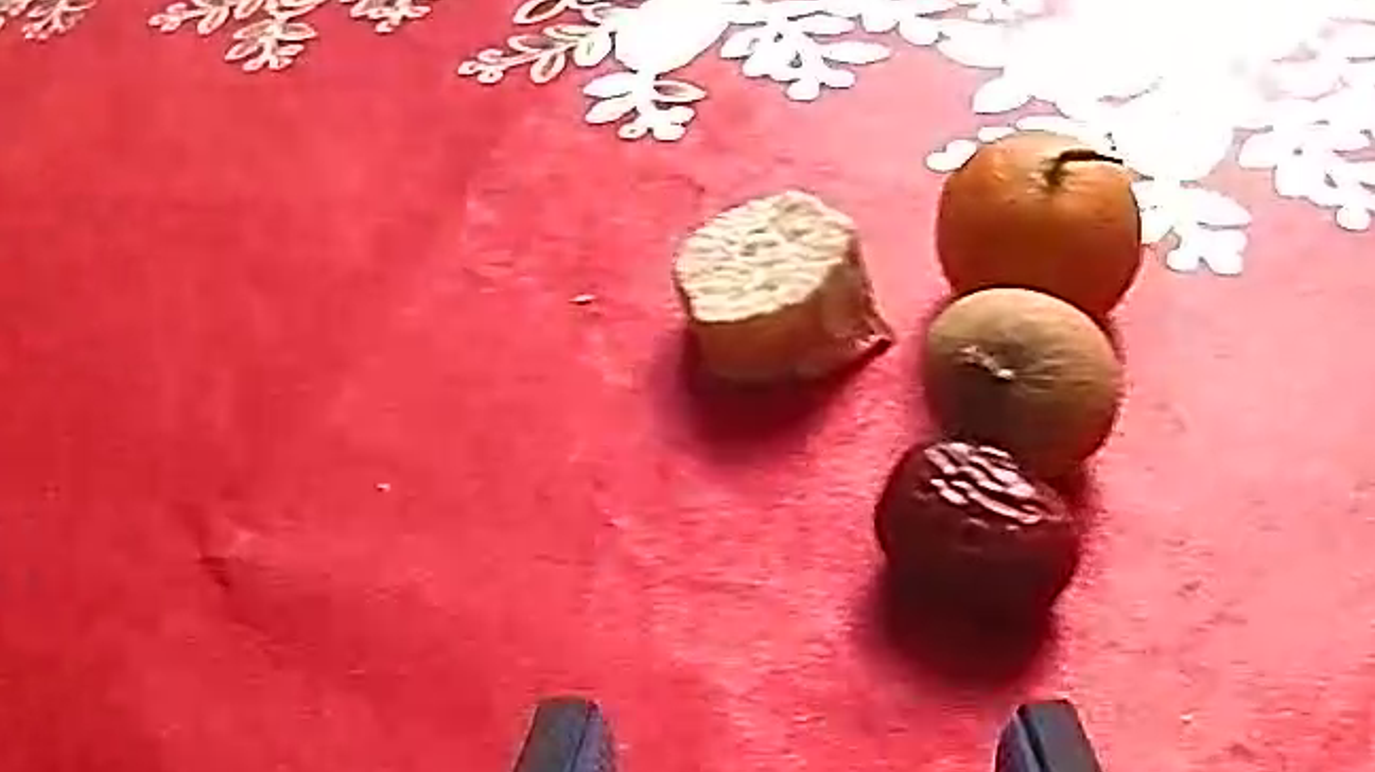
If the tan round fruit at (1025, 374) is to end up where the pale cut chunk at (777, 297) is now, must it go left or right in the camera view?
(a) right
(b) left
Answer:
b
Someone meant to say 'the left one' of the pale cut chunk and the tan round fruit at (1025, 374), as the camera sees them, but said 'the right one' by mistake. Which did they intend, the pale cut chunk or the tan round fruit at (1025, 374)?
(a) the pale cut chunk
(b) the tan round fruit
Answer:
a
